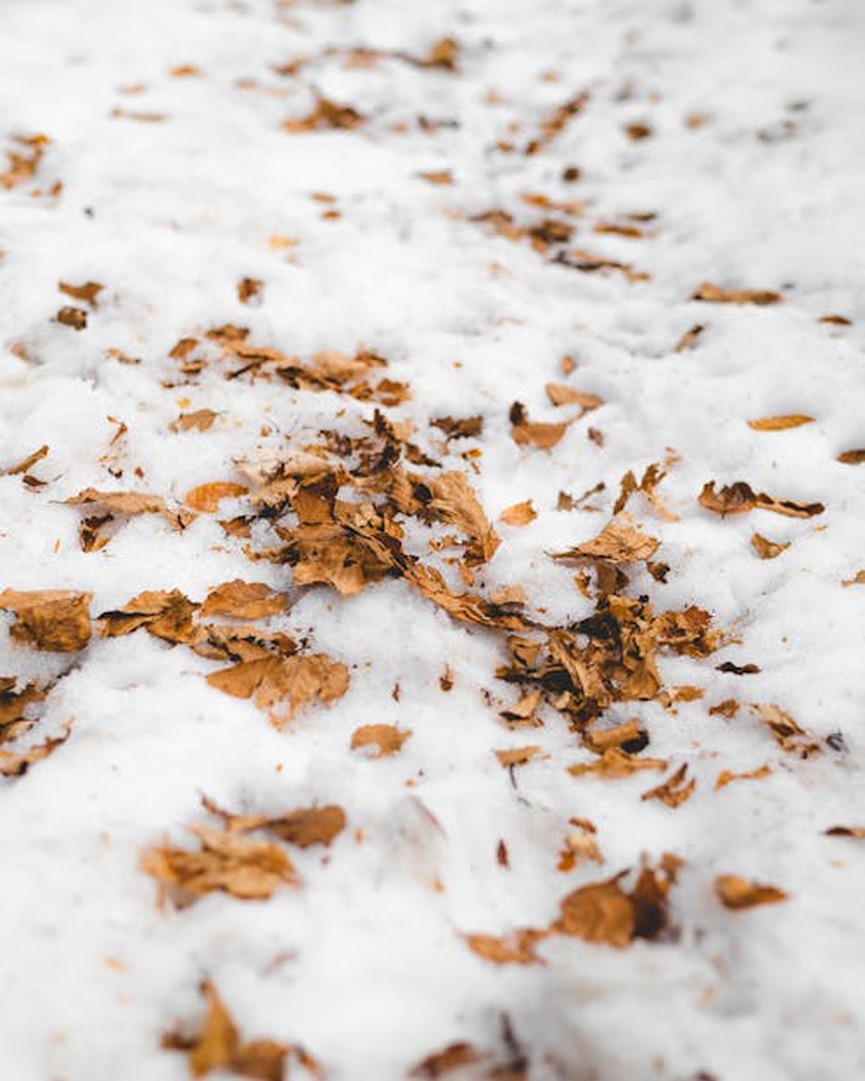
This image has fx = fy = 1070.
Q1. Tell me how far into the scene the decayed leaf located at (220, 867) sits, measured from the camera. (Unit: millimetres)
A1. 544

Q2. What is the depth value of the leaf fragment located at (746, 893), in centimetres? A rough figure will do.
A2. 54

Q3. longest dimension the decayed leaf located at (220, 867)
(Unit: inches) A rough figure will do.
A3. 3

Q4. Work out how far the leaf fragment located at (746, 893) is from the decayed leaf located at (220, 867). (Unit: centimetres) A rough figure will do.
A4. 26

